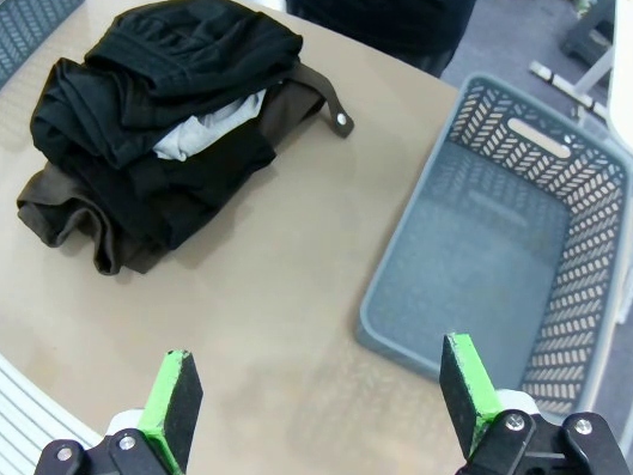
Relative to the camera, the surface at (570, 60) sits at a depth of 181 centimetres.
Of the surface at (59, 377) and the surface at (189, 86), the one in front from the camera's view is the surface at (189, 86).
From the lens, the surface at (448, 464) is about 40 centimetres away.
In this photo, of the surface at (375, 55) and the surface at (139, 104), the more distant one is the surface at (375, 55).
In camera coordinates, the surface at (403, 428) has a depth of 42 centimetres.
